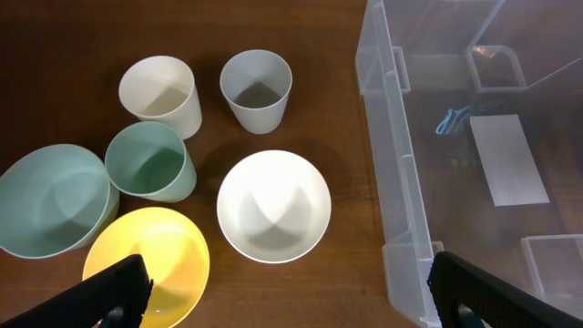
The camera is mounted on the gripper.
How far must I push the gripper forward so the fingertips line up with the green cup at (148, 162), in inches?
9.5
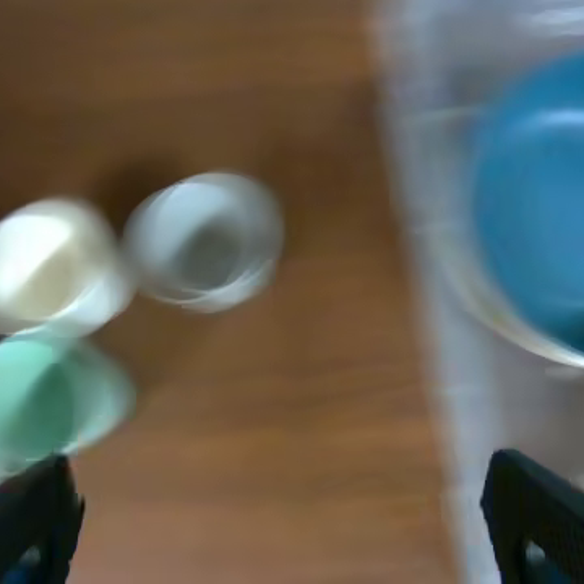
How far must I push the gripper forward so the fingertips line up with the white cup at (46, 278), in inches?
10.9
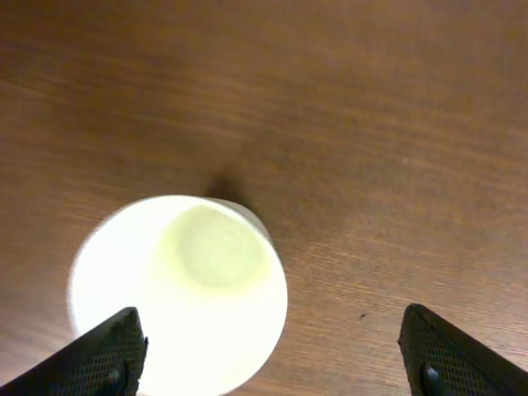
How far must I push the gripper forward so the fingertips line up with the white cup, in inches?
3.8
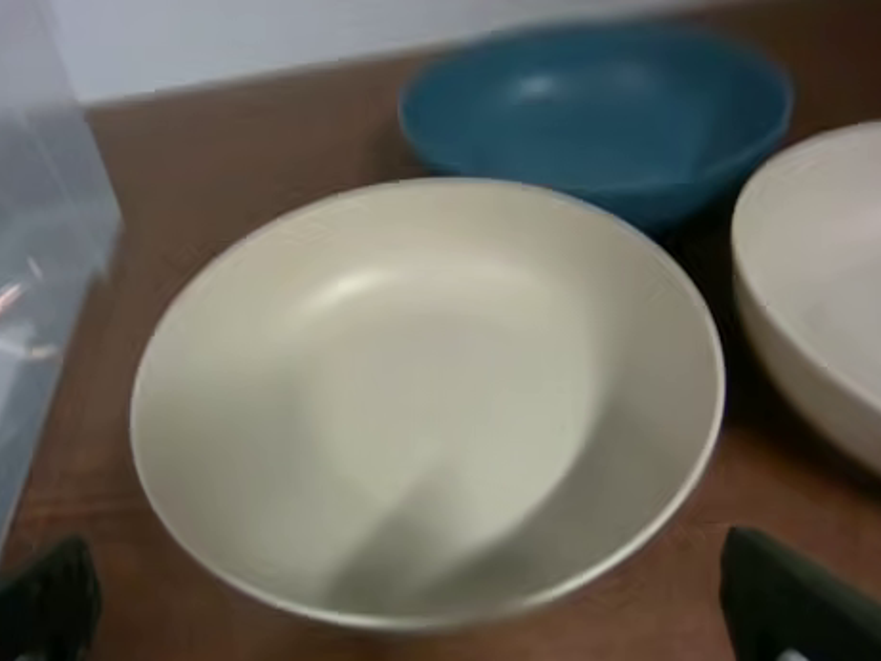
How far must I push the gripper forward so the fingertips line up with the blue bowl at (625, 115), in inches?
13.9
